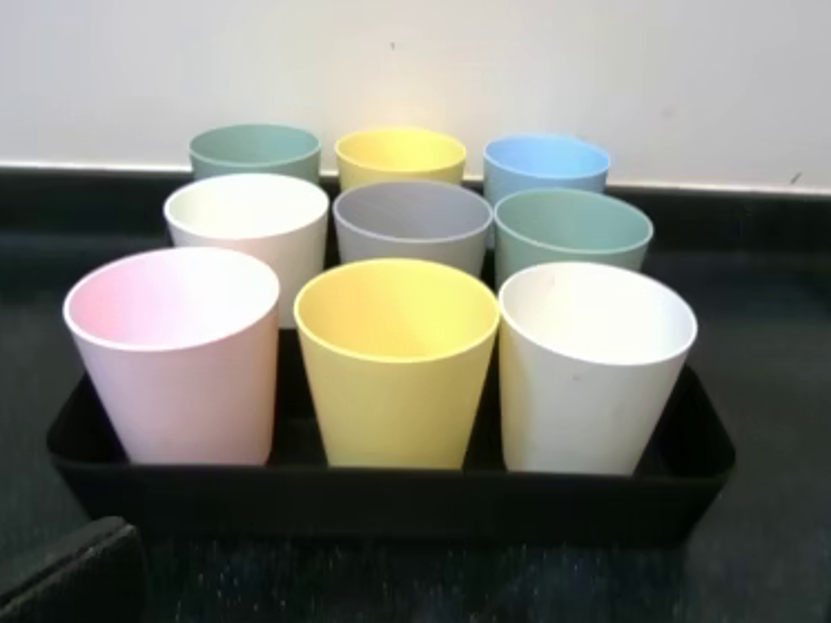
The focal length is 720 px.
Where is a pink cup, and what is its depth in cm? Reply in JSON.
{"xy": [170, 312], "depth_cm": 29.8}
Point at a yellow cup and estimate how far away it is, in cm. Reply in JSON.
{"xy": [399, 317], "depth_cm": 29.4}
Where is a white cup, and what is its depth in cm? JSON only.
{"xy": [602, 328], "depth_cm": 30.0}
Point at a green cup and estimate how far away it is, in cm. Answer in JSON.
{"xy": [558, 223], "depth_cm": 37.0}
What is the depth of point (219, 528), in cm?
28.0
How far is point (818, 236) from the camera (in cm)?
51.5
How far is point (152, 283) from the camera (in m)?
0.292
